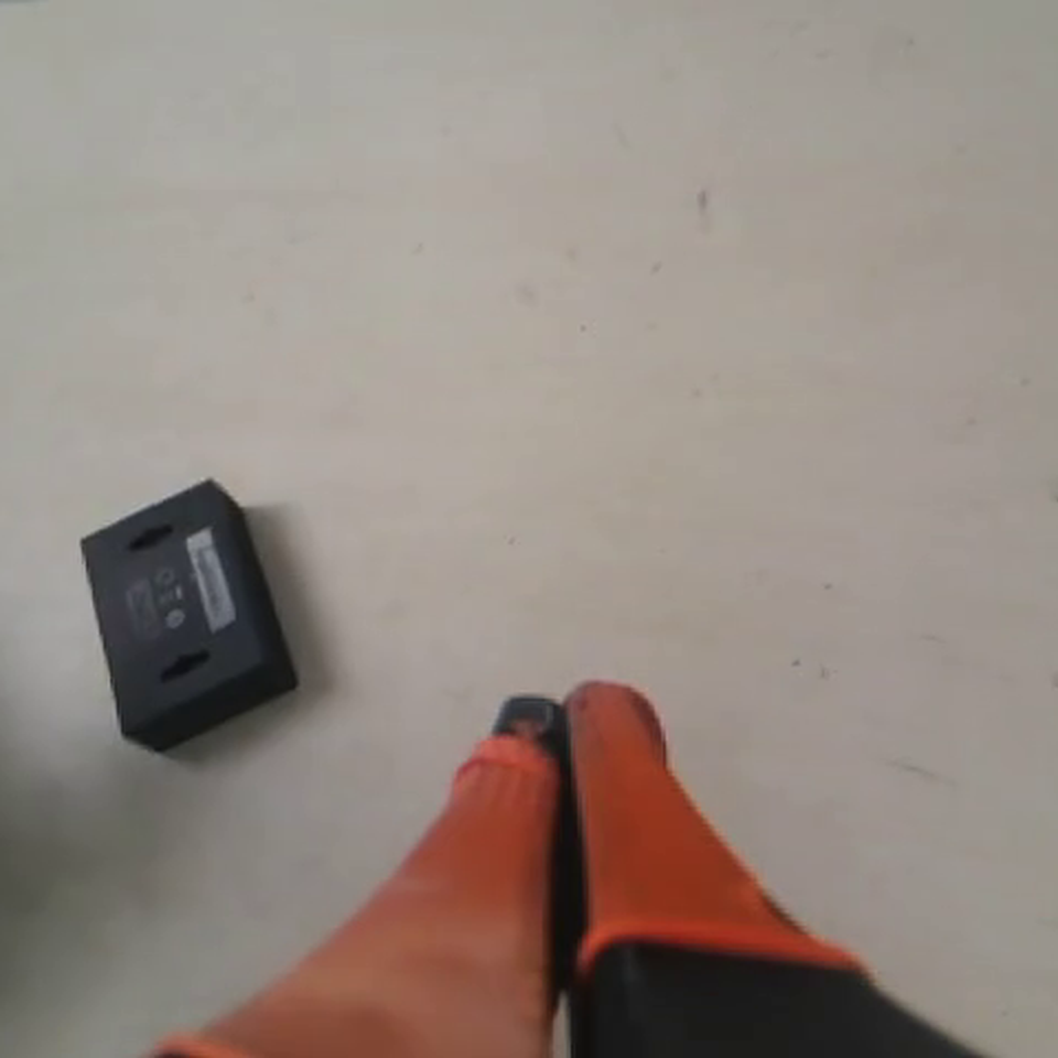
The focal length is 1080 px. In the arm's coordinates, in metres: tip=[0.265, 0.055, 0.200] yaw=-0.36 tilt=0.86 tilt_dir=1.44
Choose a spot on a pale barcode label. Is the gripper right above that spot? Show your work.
Pale barcode label: pixel (217, 600)
Going straight down, the gripper lands at: (751, 946)
Error right in the image ~ -0.174 m
Error up in the image ~ 0.109 m
Image right, in the arm's axes = (cos(yaw), sin(yaw)) = (cos(-0.36), sin(-0.36)) = (0.936, -0.352)
Image up, in the arm's axes = (-sin(yaw), cos(yaw)) = (0.352, 0.936)
Move = error right * image right + error up * image up = -0.174 * (0.936, -0.352) + 0.109 * (0.352, 0.936) = (-0.124, 0.163) m
Target = tip + move = (0.265, 0.055) + (-0.124, 0.163) = (0.141, 0.218) m
Distance to move = sqrt((-0.124)**2 + 0.163**2) = 0.205 m
Lined up (within 0.02 m)? 0.205 >= 0.02, so no
